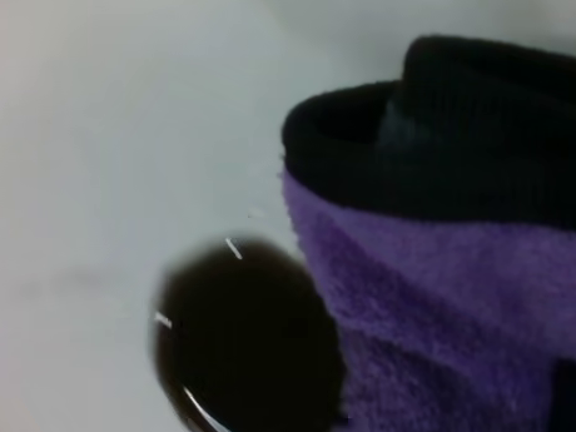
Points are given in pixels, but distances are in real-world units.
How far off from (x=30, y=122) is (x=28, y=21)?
0.061 ft

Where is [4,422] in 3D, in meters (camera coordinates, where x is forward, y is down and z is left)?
(0.148, 0.039, 0.053)

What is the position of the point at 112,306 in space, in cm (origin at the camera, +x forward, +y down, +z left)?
(14.2, 1.7, 3.2)

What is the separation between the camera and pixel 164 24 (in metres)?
0.138

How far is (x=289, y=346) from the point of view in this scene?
13.3cm

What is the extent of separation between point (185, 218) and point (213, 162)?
0.011 metres

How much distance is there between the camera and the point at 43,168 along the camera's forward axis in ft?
0.475

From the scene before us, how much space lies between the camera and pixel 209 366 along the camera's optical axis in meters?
0.137

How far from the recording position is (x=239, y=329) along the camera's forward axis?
0.445ft

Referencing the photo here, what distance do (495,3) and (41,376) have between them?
0.105 meters

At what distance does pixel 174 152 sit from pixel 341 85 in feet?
0.107

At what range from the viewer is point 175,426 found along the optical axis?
0.139 meters

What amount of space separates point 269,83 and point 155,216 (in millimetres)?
32

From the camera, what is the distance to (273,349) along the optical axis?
13.4 cm

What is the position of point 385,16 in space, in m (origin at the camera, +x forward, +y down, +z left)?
(0.127, -0.034, -0.016)

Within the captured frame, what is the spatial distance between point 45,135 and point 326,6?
57 mm

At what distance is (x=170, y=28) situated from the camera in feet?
0.451

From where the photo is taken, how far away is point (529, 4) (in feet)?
0.398
